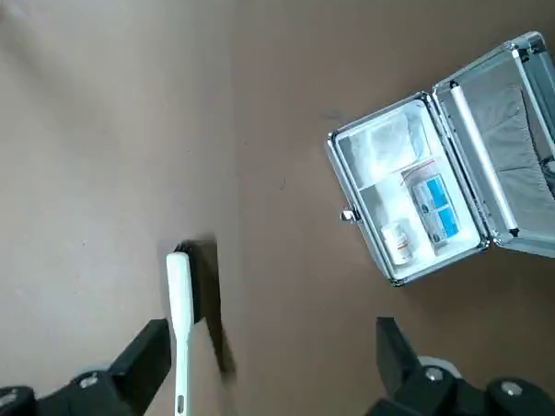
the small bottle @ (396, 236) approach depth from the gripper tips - 37 cm
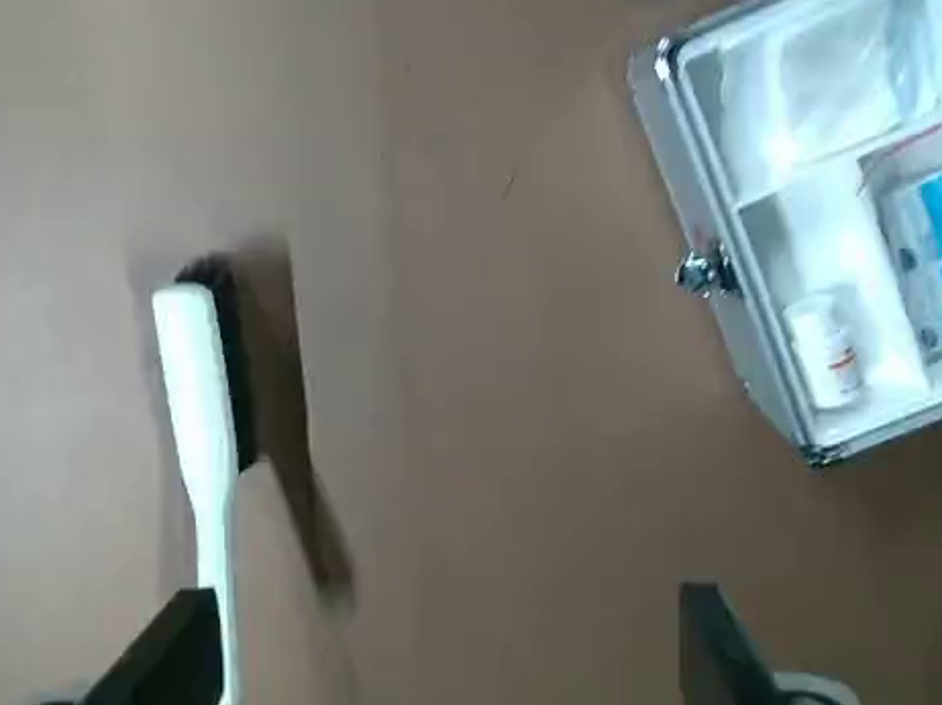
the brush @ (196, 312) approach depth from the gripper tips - 33 cm
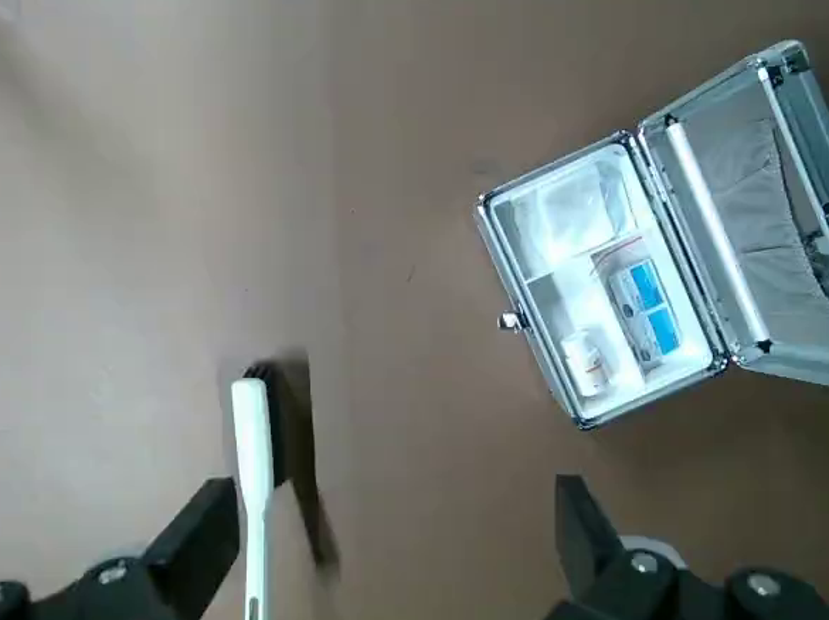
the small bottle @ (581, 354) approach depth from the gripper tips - 38 cm
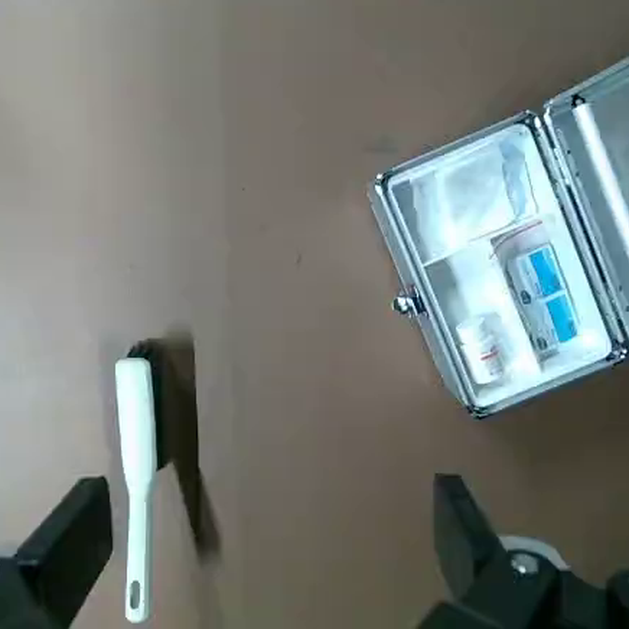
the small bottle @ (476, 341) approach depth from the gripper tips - 37 cm
